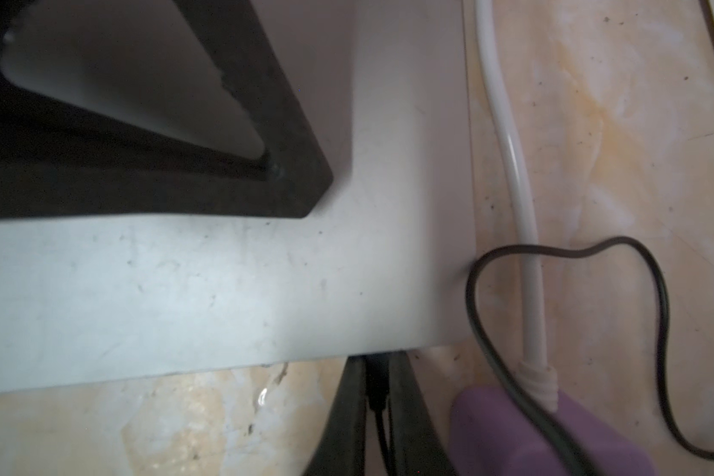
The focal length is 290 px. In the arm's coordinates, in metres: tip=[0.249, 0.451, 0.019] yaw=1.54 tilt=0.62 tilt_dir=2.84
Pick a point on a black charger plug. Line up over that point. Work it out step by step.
Black charger plug: pixel (376, 383)
Going straight down, the gripper lands at: (375, 379)
Error right in the picture ≈ 0.000 m
Error up in the picture ≈ 0.000 m
Picture right, in the arm's axes = (cos(yaw), sin(yaw)) = (cos(1.54), sin(1.54)) = (0.031, 1.000)
Picture up, in the arm's axes = (-sin(yaw), cos(yaw)) = (-1.000, 0.031)
Move = error right × picture right + error up × picture up = 0.000 × (0.031, 1.000) + 0.000 × (-1.000, 0.031) = (0.000, 0.000) m
New position = tip + move = (0.249, 0.451) + (0.000, 0.000) = (0.249, 0.451) m
Length of the move = √(0.000² + 0.000²) = 0.000 m
Lined up to begin with (within 0.02 m)? 0.000 < 0.02, so yes
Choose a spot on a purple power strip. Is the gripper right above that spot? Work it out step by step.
Purple power strip: pixel (500, 432)
Going straight down, the gripper lands at: (375, 379)
Error right in the picture ≈ 0.031 m
Error up in the picture ≈ -0.006 m
Picture right, in the arm's axes = (cos(yaw), sin(yaw)) = (cos(1.54), sin(1.54)) = (0.031, 1.000)
Picture up, in the arm's axes = (-sin(yaw), cos(yaw)) = (-1.000, 0.031)
Move = error right × picture right + error up × picture up = 0.031 × (0.031, 1.000) + (-0.006) × (-1.000, 0.031) = (0.007, 0.031) m
New position = tip + move = (0.249, 0.451) + (0.007, 0.031) = (0.256, 0.482) m
Length of the move = √(0.007² + 0.031²) = 0.032 m
Lined up (within 0.02 m)? 0.032 ≥ 0.02, so no
